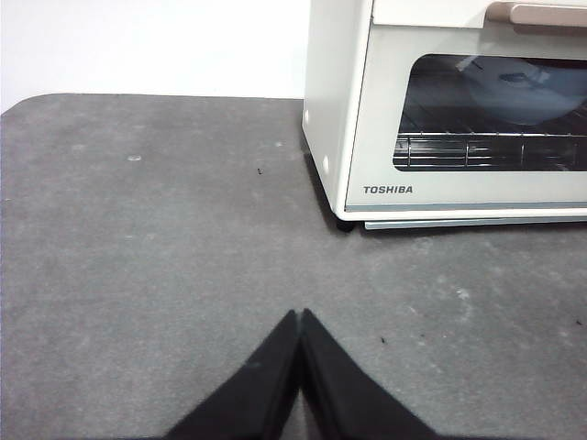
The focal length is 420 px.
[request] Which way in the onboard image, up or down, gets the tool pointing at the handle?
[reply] up
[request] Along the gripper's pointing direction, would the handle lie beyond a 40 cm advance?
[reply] nope
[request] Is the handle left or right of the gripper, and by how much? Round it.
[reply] right: 16 cm
